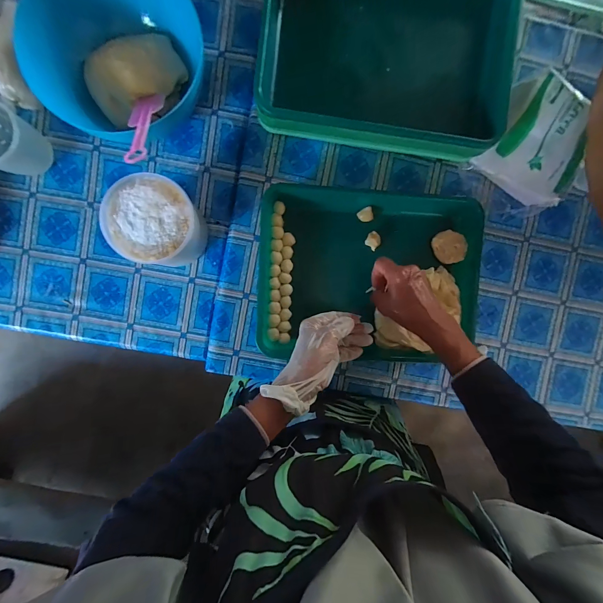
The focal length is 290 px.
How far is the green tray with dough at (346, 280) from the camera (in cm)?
49.9
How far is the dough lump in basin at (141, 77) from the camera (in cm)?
47.1
